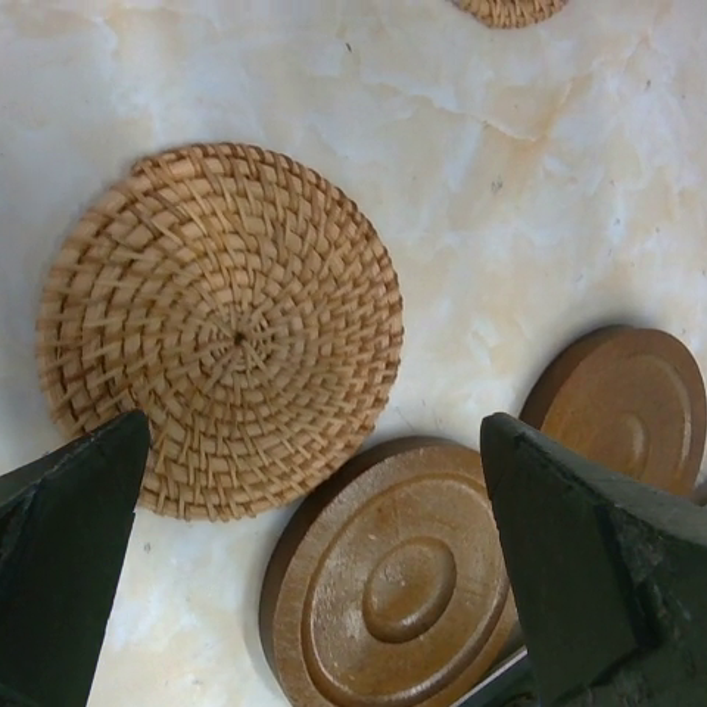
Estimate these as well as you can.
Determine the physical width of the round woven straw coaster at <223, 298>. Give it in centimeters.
around 10.5 cm
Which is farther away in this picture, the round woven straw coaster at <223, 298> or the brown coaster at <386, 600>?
the brown coaster
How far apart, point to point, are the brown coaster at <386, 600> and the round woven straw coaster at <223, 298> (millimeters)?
around 121 mm
